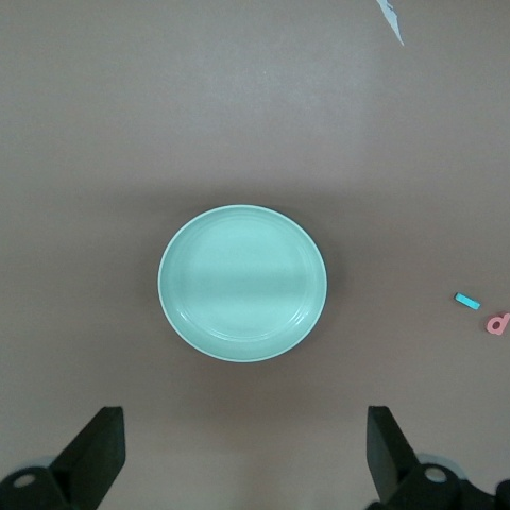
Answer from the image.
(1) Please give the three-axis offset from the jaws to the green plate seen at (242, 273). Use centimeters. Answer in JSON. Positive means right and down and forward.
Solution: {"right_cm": -2.8, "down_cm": -1.5, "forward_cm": 34.5}
